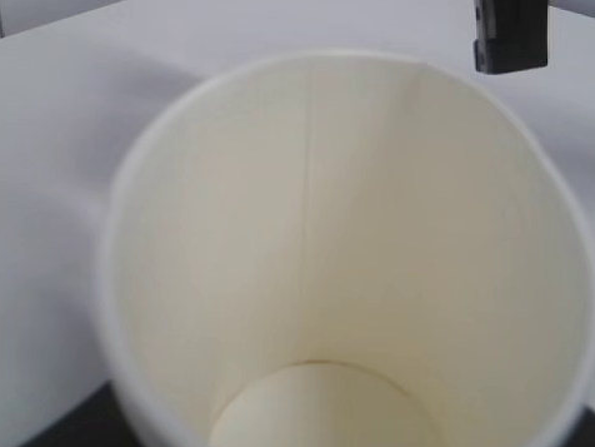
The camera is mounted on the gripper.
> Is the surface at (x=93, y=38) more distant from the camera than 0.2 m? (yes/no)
yes
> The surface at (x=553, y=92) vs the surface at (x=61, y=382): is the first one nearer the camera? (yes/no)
no
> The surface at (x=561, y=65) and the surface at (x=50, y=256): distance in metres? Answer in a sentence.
I'd say 0.386 m.
